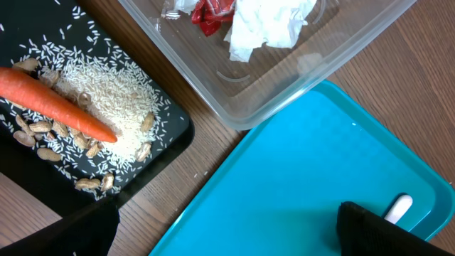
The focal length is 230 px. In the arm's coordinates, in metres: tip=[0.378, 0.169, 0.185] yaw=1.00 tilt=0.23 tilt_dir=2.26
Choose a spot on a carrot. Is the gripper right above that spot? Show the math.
Carrot: at (23, 89)
Where the gripper would land: (216, 118)
Offset right in the picture ≈ -0.192 m
Offset up in the picture ≈ 0.036 m
Picture right, in the arm's axes = (cos(yaw), sin(yaw)) = (cos(1.00), sin(1.00)) = (0.540, 0.841)
Picture up, in the arm's axes = (-sin(yaw), cos(yaw)) = (-0.841, 0.540)
Move = offset right · picture right + offset up · picture up = -0.192 · (0.540, 0.841) + 0.036 · (-0.841, 0.540) = (-0.134, -0.142) m
Target = tip + move = (0.378, 0.169) + (-0.134, -0.142) = (0.244, 0.027) m
Length of the move = √((-0.134)² + (-0.142)²) = 0.195 m
Lined up (within 0.02 m)? 0.195 ≥ 0.02, so no
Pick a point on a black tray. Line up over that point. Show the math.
Black tray: at (32, 18)
Where the gripper would land: (216, 118)
Offset right in the picture ≈ -0.191 m
Offset up in the picture ≈ 0.107 m
Picture right, in the arm's axes = (cos(yaw), sin(yaw)) = (cos(1.00), sin(1.00)) = (0.540, 0.841)
Picture up, in the arm's axes = (-sin(yaw), cos(yaw)) = (-0.841, 0.540)
Move = offset right · picture right + offset up · picture up = -0.191 · (0.540, 0.841) + 0.107 · (-0.841, 0.540) = (-0.193, -0.103) m
Target = tip + move = (0.378, 0.169) + (-0.193, -0.103) = (0.185, 0.066) m
Length of the move = √((-0.193)² + (-0.103)²) = 0.219 m
Already lined up (within 0.02 m)? 0.219 ≥ 0.02, so no
